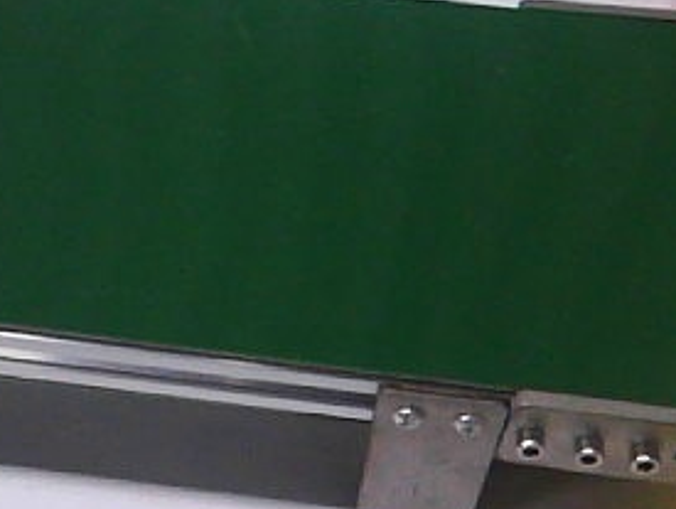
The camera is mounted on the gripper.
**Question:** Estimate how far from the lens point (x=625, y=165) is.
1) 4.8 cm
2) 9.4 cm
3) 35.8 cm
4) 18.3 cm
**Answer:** 3

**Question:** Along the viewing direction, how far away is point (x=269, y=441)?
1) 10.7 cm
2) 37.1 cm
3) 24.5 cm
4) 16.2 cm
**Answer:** 2

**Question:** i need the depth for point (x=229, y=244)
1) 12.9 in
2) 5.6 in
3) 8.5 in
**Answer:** 1

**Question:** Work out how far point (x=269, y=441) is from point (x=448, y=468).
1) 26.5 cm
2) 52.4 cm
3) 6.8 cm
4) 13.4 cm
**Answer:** 3

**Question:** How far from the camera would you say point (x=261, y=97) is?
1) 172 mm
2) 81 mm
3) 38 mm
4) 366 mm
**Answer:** 4

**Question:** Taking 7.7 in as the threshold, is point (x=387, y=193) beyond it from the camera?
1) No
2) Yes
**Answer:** 2

